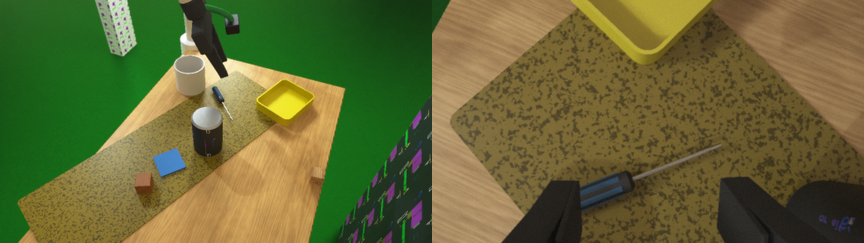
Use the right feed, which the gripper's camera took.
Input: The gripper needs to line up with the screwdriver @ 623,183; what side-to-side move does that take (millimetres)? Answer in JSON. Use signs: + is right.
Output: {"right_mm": -9}
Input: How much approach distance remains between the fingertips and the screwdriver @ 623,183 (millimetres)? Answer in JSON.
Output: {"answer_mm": 105}
